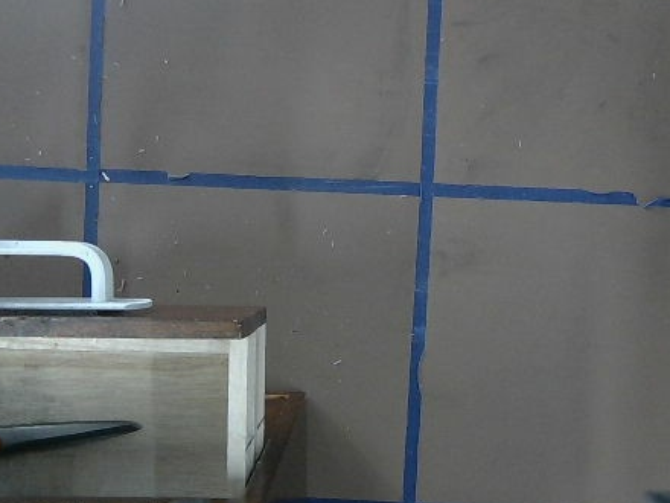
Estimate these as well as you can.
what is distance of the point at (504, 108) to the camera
51.0 centimeters
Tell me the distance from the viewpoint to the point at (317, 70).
51.5 centimeters
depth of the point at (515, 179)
51.2 centimeters
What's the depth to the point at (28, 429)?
34.6 centimeters
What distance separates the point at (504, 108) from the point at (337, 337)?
20.7 centimeters
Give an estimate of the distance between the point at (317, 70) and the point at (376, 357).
21.4 centimeters
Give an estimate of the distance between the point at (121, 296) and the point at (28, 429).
19.2 centimeters
